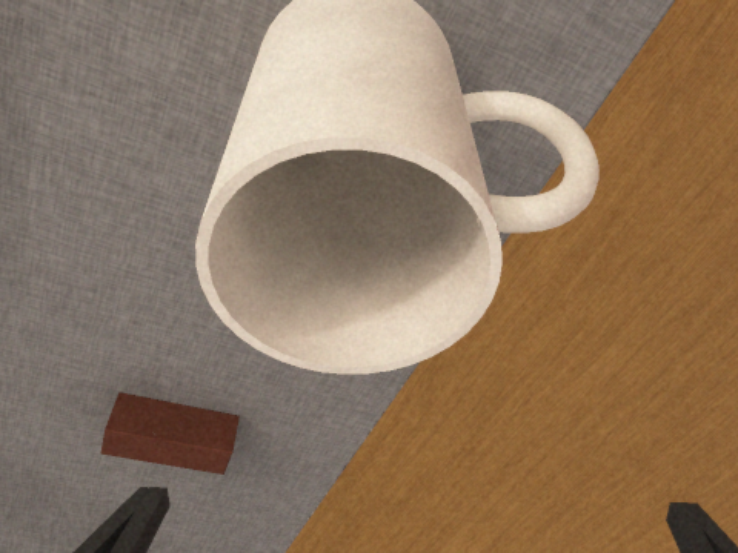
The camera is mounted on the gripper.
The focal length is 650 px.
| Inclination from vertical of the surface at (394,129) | 0 degrees |
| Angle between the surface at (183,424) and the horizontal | 90 degrees |
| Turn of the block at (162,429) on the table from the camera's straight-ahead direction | 70 degrees |
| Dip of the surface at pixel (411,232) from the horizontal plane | 90 degrees |
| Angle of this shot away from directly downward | 40 degrees |
